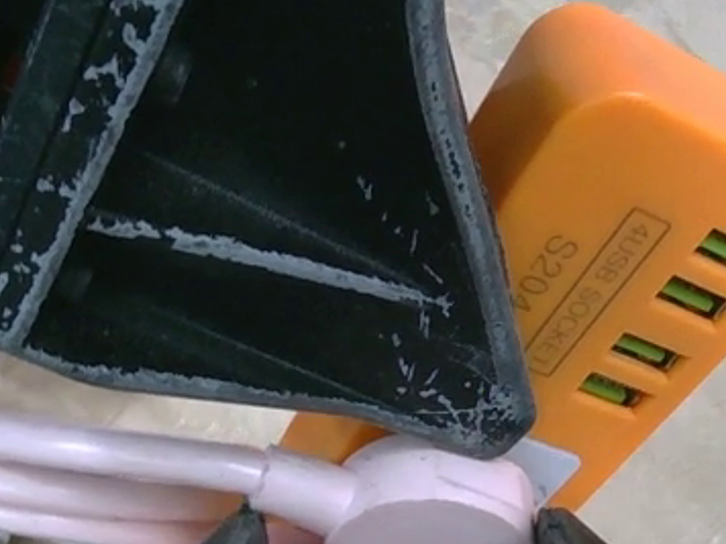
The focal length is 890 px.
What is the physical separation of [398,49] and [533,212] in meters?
0.038

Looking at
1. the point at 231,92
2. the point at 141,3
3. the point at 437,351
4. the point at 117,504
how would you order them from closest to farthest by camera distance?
the point at 141,3 < the point at 231,92 < the point at 437,351 < the point at 117,504

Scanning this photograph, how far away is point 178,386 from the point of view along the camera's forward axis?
0.117 m

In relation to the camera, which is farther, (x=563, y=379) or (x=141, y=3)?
(x=563, y=379)

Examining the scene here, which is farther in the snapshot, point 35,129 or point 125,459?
point 125,459

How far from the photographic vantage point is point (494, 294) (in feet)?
0.391

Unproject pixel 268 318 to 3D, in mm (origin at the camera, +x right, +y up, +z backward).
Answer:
(-13, -7, -121)

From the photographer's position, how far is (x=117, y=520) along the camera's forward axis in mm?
150

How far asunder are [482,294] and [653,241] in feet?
0.092

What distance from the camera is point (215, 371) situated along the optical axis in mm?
120

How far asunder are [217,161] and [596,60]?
0.177ft

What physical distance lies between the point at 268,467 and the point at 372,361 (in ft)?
0.094

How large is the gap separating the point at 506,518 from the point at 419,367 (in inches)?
1.22

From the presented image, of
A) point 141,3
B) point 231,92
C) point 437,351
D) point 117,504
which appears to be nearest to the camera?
point 141,3

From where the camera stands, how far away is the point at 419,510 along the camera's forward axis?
13.5cm

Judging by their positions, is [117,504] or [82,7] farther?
[117,504]

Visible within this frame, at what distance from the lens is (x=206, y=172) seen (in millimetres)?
107

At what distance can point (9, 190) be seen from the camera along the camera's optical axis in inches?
3.64

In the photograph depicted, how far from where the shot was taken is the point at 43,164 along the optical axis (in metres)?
0.091

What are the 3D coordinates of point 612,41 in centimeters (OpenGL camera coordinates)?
(3.6, 3.3, -12.8)

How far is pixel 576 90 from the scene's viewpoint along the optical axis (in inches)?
4.67

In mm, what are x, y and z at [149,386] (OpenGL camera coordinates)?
(-27, -15, -115)
